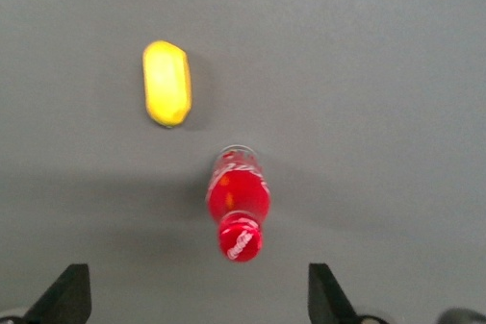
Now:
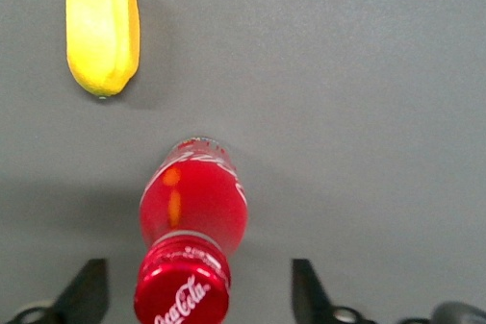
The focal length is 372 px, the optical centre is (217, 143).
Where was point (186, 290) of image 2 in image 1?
[240, 237]
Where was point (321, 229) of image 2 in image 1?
[327, 207]
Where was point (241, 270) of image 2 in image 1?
[270, 239]
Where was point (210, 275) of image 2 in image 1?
[253, 229]
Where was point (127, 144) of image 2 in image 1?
[186, 155]
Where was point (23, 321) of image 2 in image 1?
on the gripper
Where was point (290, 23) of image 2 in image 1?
[294, 63]
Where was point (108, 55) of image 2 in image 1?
[173, 101]
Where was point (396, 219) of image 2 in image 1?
[383, 197]
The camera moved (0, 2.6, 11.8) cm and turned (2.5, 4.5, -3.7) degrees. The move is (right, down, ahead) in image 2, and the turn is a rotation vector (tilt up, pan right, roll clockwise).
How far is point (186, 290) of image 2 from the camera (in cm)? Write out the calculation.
In image 1: (240, 237)
Lens distortion: small
Without the rotation = (240, 237) rotated by (-2.5, -4.5, 3.7) degrees = (204, 255)
Shift in y = 255 - 290 = -35 px
Pixels from centre = 255 - 143 = 112 px
Depth = (focal length × move down - pixels from centre × move ahead) / shift = (372 × 2.6 - 112 × 11.8) / (-35) = (967.2 - 1321.6) / (-35) = -354.4 / (-35) = 10.1 cm
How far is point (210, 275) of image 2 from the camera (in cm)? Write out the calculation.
In image 1: (253, 229)
Lens distortion: small
Without the rotation = (253, 229) rotated by (-2.5, -4.5, 3.7) degrees = (218, 247)
Shift in y = 247 - 275 = -28 px
Pixels from centre = 247 - 143 = 104 px
Depth = (focal length × move down - pixels from centre × move ahead) / shift = (372 × 2.6 - 104 × 11.8) / (-28) = (967.2 - 1227.2) / (-28) = -260 / (-28) = 9.3 cm
